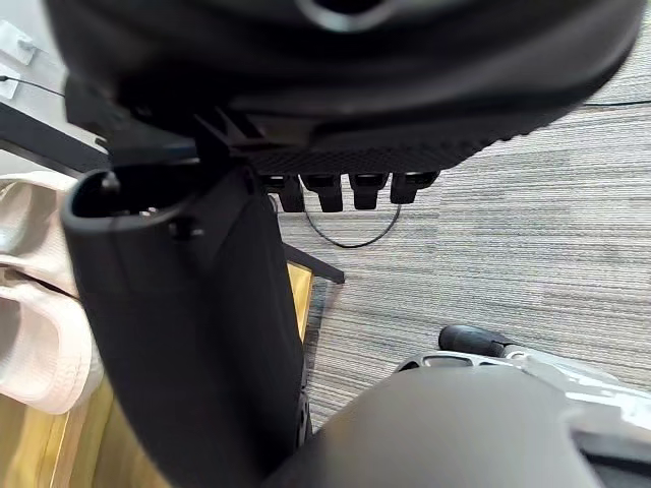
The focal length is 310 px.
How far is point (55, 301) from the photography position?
233mm

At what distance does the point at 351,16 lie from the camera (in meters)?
0.039

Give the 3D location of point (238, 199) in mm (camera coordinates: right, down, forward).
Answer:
(-18, -9, 57)

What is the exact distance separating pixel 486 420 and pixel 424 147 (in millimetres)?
70

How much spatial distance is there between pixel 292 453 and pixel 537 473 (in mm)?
52

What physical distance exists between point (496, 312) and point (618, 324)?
16.9cm

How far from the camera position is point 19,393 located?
0.231 meters

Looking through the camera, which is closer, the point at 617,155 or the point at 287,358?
the point at 287,358

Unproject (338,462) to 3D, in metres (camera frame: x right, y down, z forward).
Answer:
(0.001, 0.045, 0.064)

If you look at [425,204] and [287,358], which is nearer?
[287,358]

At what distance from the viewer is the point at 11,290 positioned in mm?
250

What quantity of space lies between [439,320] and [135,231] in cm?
58.8

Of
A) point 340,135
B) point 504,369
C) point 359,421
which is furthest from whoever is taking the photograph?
point 504,369

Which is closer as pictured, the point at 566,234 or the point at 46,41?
the point at 566,234

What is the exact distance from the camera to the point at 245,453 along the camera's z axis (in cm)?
6.0

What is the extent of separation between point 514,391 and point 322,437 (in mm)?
56

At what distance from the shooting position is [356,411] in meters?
0.081

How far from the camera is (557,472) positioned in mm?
62

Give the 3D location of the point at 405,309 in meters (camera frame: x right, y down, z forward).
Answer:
(0.143, 0.119, 0.598)

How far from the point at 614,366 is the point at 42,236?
735 millimetres

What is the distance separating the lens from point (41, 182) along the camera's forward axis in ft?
0.841

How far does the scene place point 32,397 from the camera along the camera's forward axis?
0.725 ft

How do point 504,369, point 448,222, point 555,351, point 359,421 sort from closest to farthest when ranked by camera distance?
point 359,421, point 504,369, point 555,351, point 448,222
